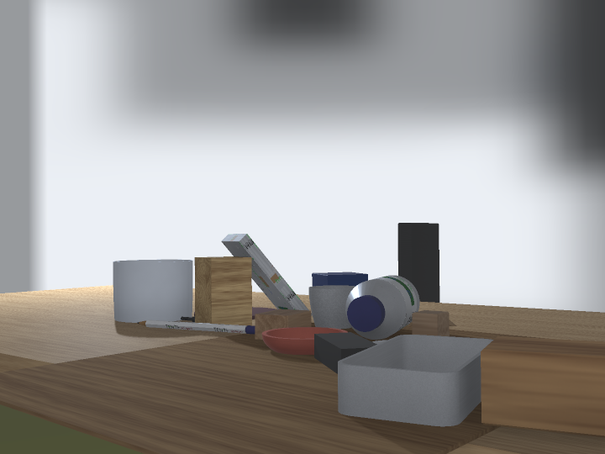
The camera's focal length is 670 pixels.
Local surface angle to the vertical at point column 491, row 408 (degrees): 0°
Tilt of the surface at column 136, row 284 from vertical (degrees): 1°
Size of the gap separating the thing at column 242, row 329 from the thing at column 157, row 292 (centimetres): 4.9 centimetres
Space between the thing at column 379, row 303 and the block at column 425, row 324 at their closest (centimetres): 0.6 centimetres
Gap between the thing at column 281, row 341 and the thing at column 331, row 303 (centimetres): 8.1 centimetres
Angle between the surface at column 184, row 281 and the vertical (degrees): 1°
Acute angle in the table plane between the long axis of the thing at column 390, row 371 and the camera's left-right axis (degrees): 63°
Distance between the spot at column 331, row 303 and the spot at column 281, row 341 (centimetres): 15.0 centimetres
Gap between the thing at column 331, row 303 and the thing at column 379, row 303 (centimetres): 0.9 centimetres
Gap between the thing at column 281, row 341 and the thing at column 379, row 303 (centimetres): 0.9 centimetres
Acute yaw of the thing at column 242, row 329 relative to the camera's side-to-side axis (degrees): 26°
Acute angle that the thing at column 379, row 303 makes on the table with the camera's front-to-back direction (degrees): 20°
